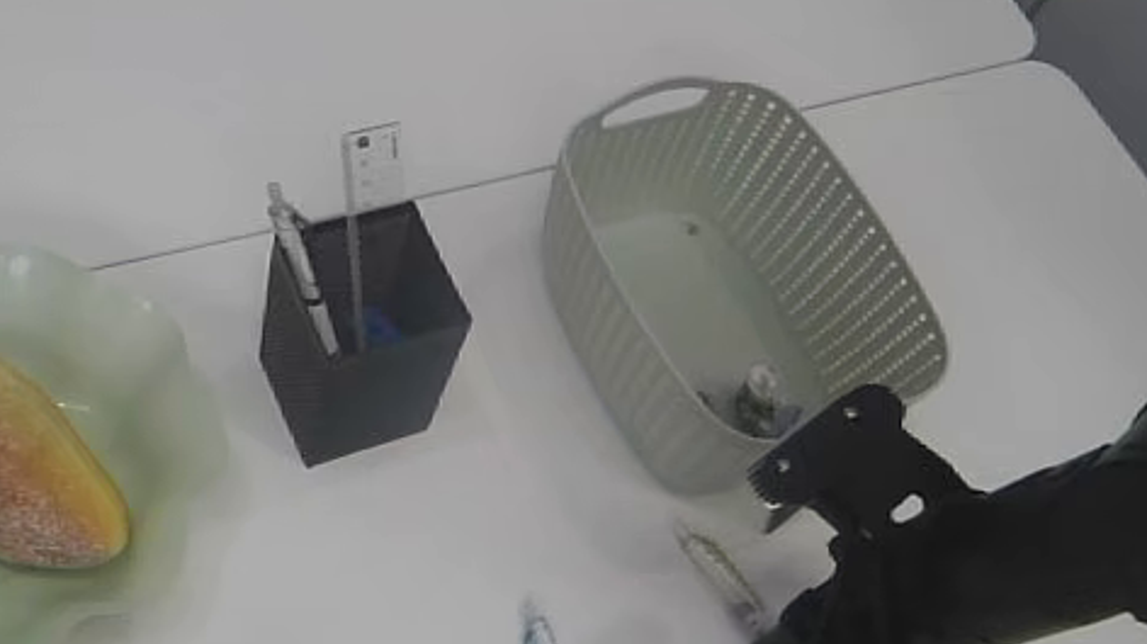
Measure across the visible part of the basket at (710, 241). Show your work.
True size ≈ 17.7 cm
Opposite edges: (575, 344), (864, 199)
Size in the image = √((864 − 575)² + (344 − 199)²) = 323 px
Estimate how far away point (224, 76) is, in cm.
73.9
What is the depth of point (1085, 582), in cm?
38.8
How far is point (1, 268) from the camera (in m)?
0.594
